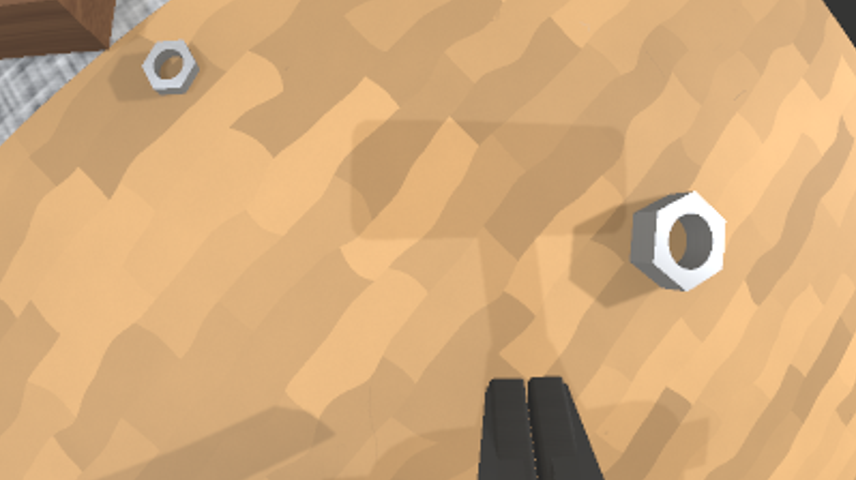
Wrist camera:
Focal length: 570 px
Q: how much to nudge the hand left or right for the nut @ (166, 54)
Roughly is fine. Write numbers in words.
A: Left: nine centimetres
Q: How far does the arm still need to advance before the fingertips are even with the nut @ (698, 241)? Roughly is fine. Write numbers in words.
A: Five centimetres
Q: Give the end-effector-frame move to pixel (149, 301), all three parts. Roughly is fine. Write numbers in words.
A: Left: ten centimetres, then up: two centimetres, then forward: one centimetre
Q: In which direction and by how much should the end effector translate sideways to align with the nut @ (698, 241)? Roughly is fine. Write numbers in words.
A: Right: six centimetres
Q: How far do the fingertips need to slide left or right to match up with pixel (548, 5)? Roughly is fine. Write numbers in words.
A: Right: one centimetre
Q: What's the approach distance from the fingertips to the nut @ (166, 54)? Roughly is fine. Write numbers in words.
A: Four centimetres
